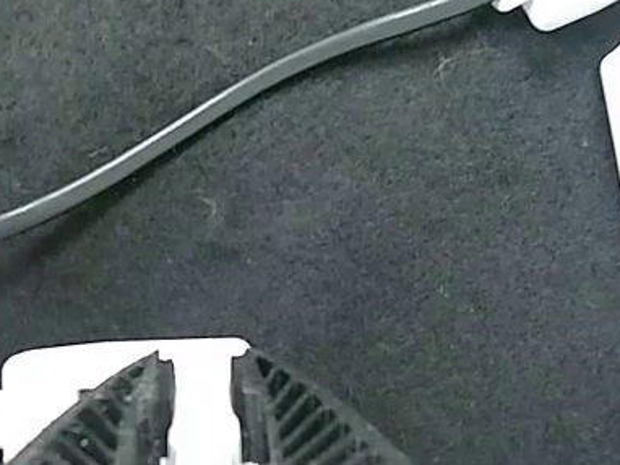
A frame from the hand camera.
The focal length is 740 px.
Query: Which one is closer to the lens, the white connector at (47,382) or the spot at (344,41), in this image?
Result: The white connector at (47,382).
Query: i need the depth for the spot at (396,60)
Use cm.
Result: ~17.3 cm.
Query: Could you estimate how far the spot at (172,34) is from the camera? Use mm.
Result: ~166 mm.
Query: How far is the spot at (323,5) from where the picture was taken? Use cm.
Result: ~17.1 cm.
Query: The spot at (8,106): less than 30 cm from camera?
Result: Yes.
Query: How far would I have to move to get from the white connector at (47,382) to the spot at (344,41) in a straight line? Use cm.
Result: ~9.6 cm.
